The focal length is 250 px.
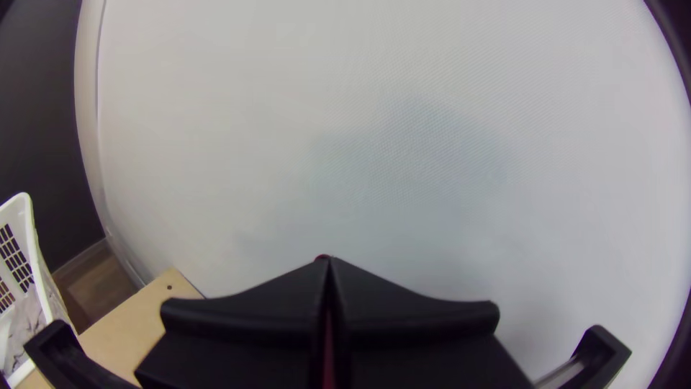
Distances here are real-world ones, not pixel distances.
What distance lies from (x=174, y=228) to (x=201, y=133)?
0.463 ft

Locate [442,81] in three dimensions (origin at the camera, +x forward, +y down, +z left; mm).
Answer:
(86, -49, -47)

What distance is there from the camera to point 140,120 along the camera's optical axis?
199 mm

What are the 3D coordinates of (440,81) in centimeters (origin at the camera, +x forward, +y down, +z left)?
(8.7, -4.8, -4.6)

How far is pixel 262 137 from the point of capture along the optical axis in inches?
5.39

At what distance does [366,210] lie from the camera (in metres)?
0.13

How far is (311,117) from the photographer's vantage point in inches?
4.69

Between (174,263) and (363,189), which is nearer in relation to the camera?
(363,189)

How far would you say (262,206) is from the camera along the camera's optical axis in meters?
0.16

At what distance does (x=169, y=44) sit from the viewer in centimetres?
14.0

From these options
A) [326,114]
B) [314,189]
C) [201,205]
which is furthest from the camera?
[201,205]

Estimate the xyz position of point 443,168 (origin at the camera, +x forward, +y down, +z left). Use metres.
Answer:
(0.101, -0.013, -0.051)

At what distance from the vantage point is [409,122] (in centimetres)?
10.0

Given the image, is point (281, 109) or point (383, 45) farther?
point (281, 109)

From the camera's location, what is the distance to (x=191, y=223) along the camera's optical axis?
0.711ft

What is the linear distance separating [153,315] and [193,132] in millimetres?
231

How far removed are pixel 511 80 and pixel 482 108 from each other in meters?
0.02

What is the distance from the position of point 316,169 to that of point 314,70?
0.05m

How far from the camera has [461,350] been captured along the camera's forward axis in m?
0.04

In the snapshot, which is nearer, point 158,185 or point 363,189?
point 363,189

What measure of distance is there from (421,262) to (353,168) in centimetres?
6.3

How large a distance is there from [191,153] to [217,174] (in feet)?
0.11

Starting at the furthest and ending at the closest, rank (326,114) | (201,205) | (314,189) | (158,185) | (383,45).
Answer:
1. (158,185)
2. (201,205)
3. (314,189)
4. (326,114)
5. (383,45)
